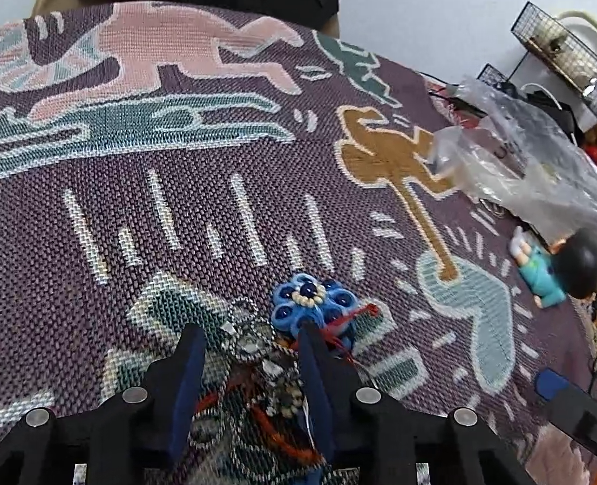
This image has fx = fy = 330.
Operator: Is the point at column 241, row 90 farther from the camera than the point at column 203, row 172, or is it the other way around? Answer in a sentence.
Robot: Of the pair the point at column 241, row 90 and the point at column 203, row 172, the one farther out is the point at column 241, row 90.
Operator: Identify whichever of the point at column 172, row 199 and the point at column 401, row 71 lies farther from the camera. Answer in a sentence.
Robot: Between the point at column 401, row 71 and the point at column 172, row 199, the one that lies farther from the camera is the point at column 401, row 71.
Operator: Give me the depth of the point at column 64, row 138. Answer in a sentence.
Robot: In camera coordinates, the point at column 64, row 138 has a depth of 157mm.
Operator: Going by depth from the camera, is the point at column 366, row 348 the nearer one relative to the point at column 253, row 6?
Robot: Yes
